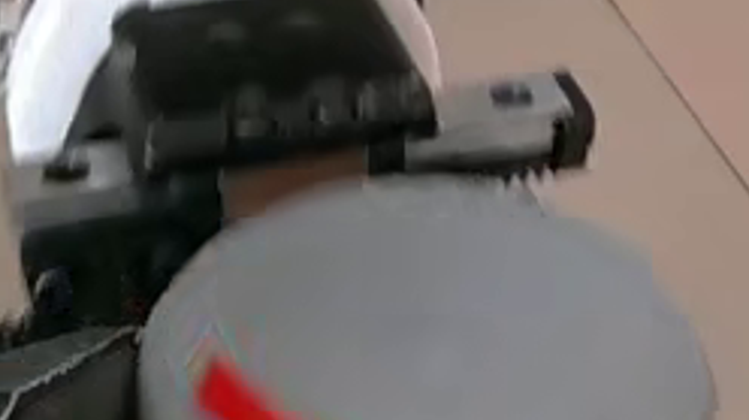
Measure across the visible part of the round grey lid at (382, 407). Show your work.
Real size ≈ 4.5 cm
Edges: (143, 407), (711, 407)
Size in the image = 711 − 143 = 568 px
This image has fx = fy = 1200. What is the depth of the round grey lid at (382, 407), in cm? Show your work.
Distance = focal length × real size ÷ size in the image = 1200 × 4.5 ÷ 568 = 9.5 cm
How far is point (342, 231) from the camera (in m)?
0.113
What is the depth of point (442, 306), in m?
0.103
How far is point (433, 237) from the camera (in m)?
0.112
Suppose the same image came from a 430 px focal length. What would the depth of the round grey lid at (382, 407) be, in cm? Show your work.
Distance = focal length × real size ÷ size in the image = 430 × 4.5 ÷ 568 = 3.4 cm
